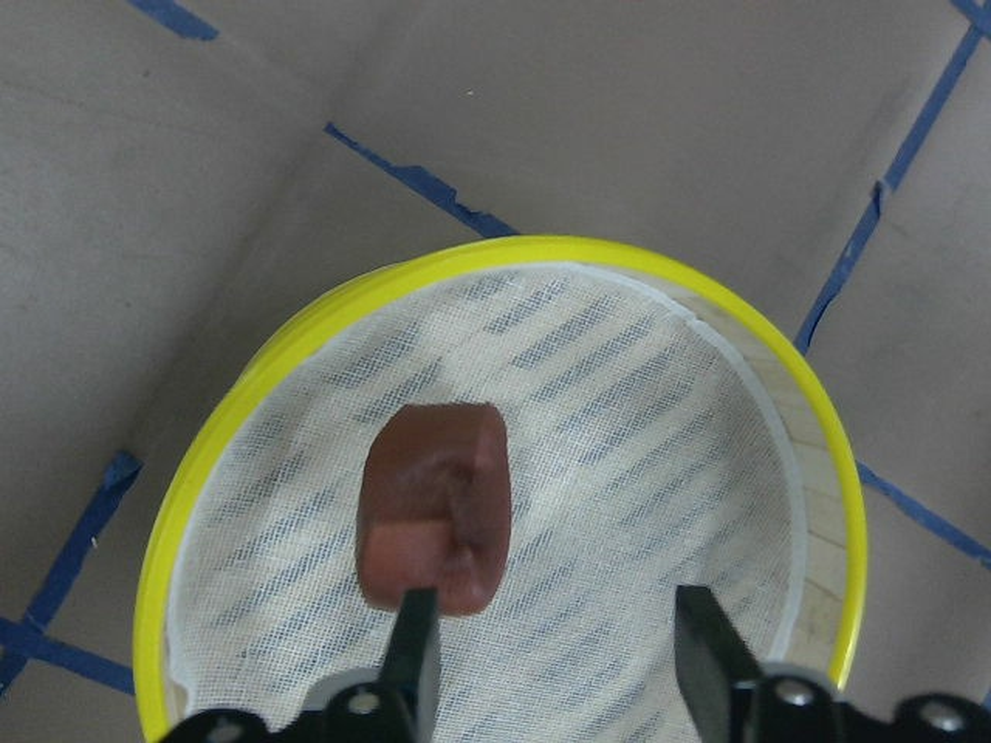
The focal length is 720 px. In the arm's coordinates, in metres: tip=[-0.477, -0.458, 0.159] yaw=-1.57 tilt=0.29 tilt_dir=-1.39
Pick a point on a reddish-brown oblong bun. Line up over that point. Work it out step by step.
Reddish-brown oblong bun: pixel (435, 503)
Where the gripper would land: (490, 559)
Error right in the image ≈ -0.016 m
Error up in the image ≈ 0.018 m
Image right, in the arm's axes = (cos(yaw), sin(yaw)) = (cos(-1.57), sin(-1.57)) = (0.001, -1.000)
Image up, in the arm's axes = (-sin(yaw), cos(yaw)) = (1.000, 0.001)
Move = error right × image right + error up × image up = -0.016 × (0.001, -1.000) + 0.018 × (1.000, 0.001) = (0.018, 0.016) m
Target = tip + move = (-0.477, -0.458) + (0.018, 0.016) = (-0.459, -0.442) m
Distance to move = √(0.018² + 0.016²) = 0.024 m
Lined up to begin with (within 0.02 m)? 0.024 ≥ 0.02, so no
